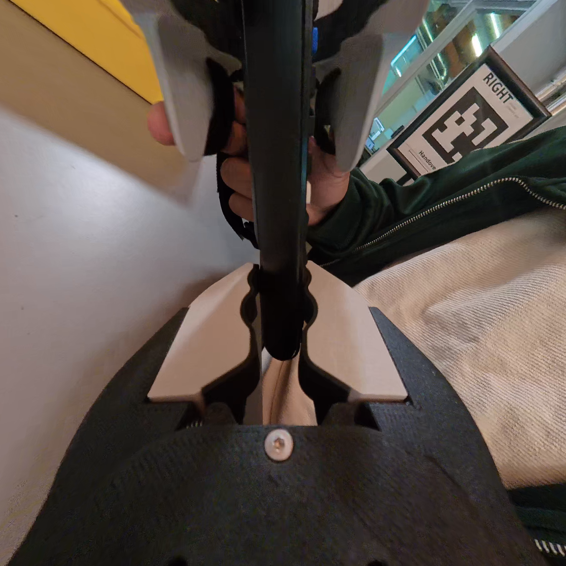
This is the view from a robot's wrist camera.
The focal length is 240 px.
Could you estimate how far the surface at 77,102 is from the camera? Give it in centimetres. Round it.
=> ~20 centimeters
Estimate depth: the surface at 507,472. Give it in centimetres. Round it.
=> ~15 centimeters
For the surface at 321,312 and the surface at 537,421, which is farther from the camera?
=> The surface at 537,421
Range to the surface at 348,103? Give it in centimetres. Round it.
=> ~10 centimeters
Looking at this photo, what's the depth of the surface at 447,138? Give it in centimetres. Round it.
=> ~71 centimeters
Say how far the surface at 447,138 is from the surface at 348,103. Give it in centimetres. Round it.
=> ~84 centimeters
